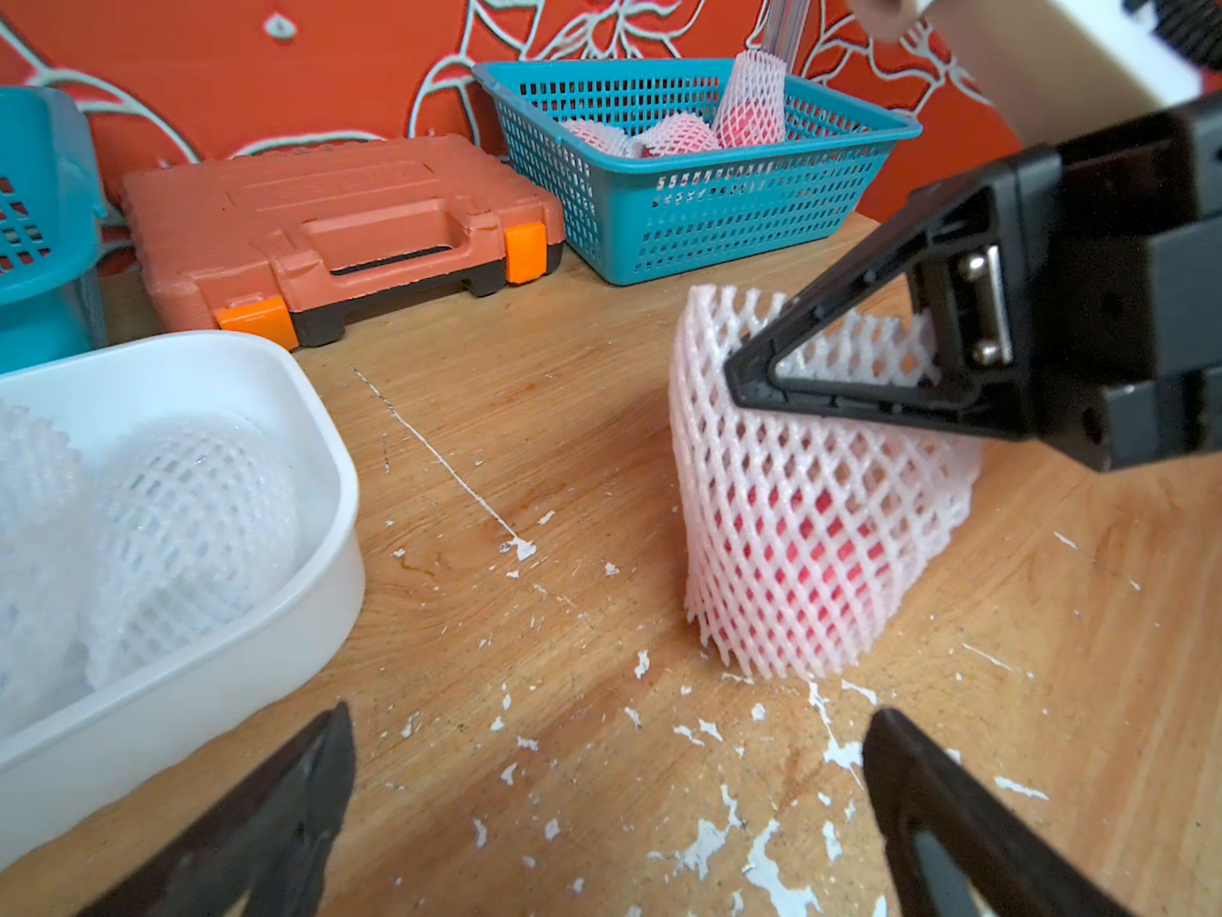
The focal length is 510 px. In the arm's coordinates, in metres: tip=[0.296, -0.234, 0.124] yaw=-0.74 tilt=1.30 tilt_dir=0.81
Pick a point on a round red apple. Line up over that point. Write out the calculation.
Round red apple: pixel (792, 560)
Going straight down, the gripper lands at: (588, 869)
Error right in the image: about 0.065 m
Error up in the image: about 0.071 m
Image right, in the arm's axes = (cos(yaw), sin(yaw)) = (cos(-0.74), sin(-0.74)) = (0.738, -0.674)
Image up, in the arm's axes = (-sin(yaw), cos(yaw)) = (0.674, 0.738)
Move = error right * image right + error up * image up = 0.065 * (0.738, -0.674) + 0.071 * (0.674, 0.738) = (0.096, 0.009) m
Target = tip + move = (0.296, -0.234) + (0.096, 0.009) = (0.392, -0.225) m
Length of the move = sqrt(0.096^2 + 0.009^2) = 0.096 m
Lined up already (within 0.02 m)? 0.096 >= 0.02, so no
